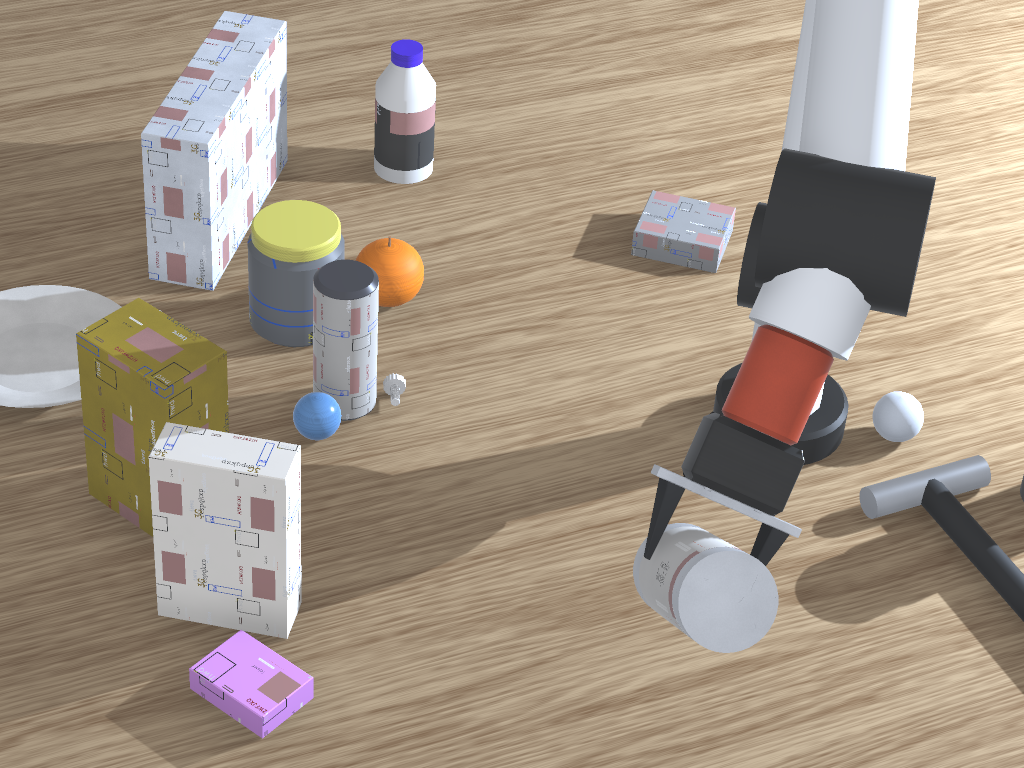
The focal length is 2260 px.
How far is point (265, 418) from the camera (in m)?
1.89
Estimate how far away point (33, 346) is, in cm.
194.1
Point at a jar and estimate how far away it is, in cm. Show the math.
Position in the image: (289, 267)
Edges: (296, 200), (296, 346)
Size in pixels = 346 - 200 = 146 px
Physical size ≈ 12.6 cm
Depth = focal length × physical size / size in pixels = 2260 × 12.6 / 146 = 195.0 cm
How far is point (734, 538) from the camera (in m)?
1.80
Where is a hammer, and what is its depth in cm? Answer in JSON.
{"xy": [952, 517], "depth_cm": 180.5}
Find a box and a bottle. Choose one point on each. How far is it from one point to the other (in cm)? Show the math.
Box: at (215, 150), depth ≈ 195.0 cm
Bottle: at (404, 116), depth ≈ 212.7 cm
Gap in the image plane ≈ 16.3 cm
Depth gap = 212.7 - 195.0 = 17.7 cm
Distance = √(gap in the image plane² + depth gap²) = √(16.3² + 17.7²) = 24.1 cm
